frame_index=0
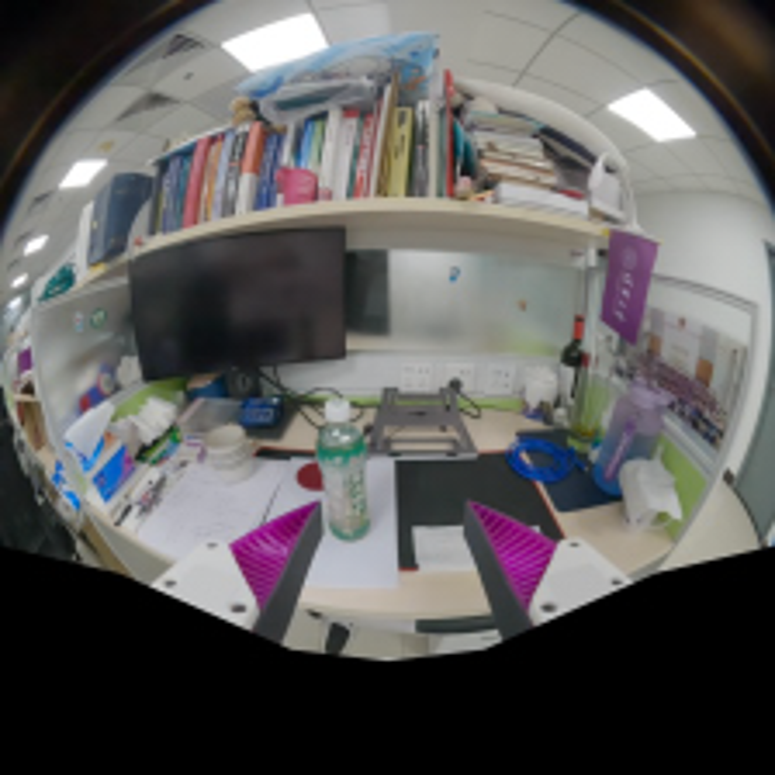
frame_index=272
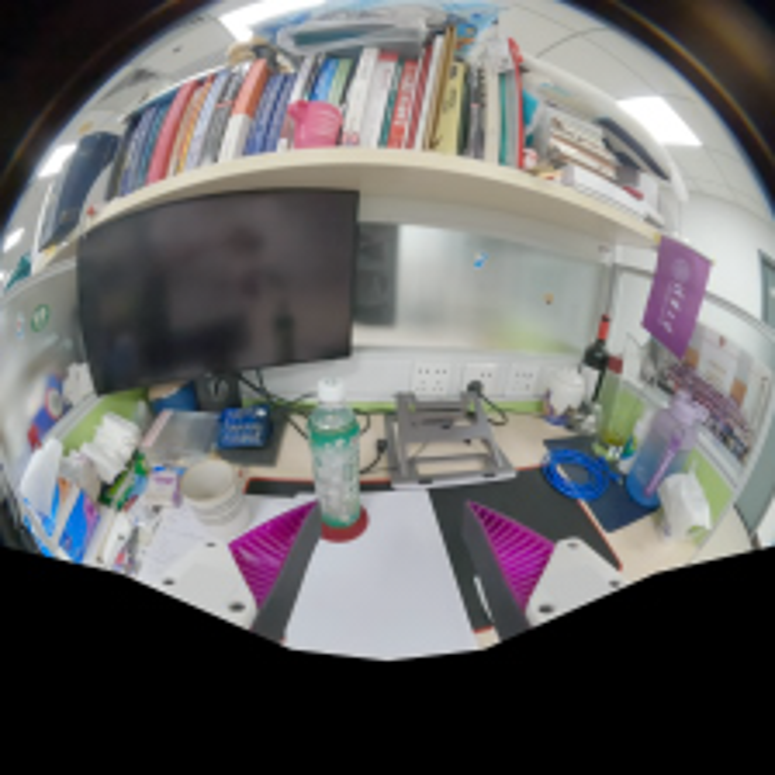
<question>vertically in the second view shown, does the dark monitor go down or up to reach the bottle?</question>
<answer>down</answer>
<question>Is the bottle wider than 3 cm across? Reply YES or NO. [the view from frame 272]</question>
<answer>YES</answer>
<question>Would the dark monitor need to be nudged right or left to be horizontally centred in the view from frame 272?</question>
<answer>right</answer>
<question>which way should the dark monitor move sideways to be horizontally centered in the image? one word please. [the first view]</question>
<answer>right</answer>
